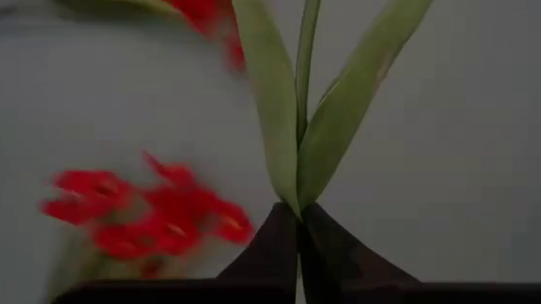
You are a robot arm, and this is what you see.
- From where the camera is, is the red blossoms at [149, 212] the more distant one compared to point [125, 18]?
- no
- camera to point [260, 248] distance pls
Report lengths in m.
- about 0.07 m
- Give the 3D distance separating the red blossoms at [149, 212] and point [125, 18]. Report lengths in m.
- about 0.17 m
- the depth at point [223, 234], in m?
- about 0.21 m
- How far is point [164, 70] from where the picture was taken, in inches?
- about 10 in
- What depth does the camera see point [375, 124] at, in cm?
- about 21 cm
